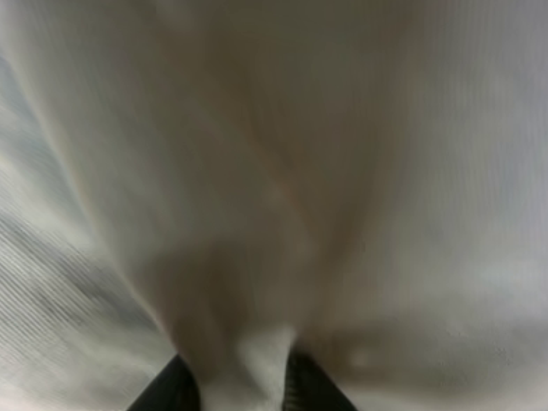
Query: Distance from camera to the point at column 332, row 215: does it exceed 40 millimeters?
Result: yes
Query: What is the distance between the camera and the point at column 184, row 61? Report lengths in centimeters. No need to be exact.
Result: 7 centimeters
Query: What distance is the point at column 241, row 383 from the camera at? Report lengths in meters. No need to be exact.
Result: 0.10 meters
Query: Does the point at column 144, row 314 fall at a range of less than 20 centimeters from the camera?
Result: yes
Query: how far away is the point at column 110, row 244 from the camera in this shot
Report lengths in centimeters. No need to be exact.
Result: 8 centimeters
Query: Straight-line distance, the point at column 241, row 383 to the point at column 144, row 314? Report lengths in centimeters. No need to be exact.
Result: 3 centimeters
